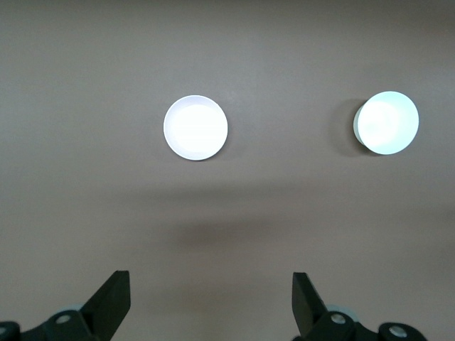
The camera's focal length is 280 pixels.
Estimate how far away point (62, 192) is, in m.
0.564
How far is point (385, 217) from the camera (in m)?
0.594
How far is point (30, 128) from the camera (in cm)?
54.3
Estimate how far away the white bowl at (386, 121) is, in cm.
52.1
